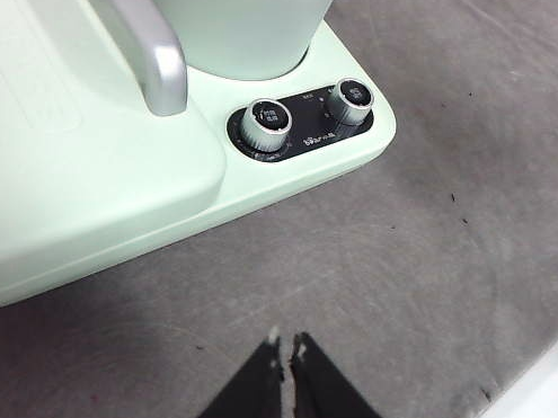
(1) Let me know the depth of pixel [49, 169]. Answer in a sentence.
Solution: In this image, the depth of pixel [49, 169] is roughly 10.6 in.
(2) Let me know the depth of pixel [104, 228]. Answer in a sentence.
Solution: In this image, the depth of pixel [104, 228] is roughly 10.6 in.
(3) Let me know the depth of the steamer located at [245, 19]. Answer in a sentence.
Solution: In this image, the depth of the steamer located at [245, 19] is roughly 13.6 in.
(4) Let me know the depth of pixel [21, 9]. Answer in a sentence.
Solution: In this image, the depth of pixel [21, 9] is roughly 12.5 in.
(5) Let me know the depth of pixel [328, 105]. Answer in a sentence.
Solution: In this image, the depth of pixel [328, 105] is roughly 15.9 in.
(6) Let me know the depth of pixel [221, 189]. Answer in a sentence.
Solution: In this image, the depth of pixel [221, 189] is roughly 13.0 in.
